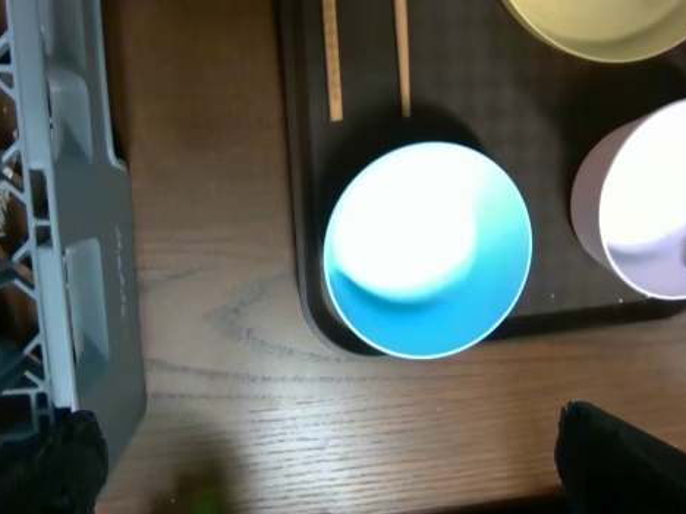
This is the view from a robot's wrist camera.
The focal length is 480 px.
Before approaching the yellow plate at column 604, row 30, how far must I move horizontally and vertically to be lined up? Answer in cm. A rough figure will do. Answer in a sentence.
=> The planar move that aligns the end effector with the yellow plate at column 604, row 30 is 18 cm to the right and 7 cm up.
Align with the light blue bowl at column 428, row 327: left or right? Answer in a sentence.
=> Relative to the end effector, the light blue bowl at column 428, row 327 falls on the right.
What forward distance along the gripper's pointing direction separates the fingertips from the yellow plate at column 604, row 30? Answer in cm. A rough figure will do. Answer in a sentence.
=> Measured along the approach axis, the fingertips are short of the yellow plate at column 604, row 30 by 27 cm.
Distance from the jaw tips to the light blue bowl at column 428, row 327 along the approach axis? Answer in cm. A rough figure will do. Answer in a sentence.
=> Along the gripper's pointing direction, the light blue bowl at column 428, row 327 lies ahead of the fingertips by 17 cm.
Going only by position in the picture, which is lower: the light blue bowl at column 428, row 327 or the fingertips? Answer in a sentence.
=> In the picture, the fingertips appear lower than the light blue bowl at column 428, row 327.
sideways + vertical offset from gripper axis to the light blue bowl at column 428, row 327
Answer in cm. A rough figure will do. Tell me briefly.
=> Move 7 cm to the right and 9 cm down.
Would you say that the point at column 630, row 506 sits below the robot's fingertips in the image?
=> Yes.
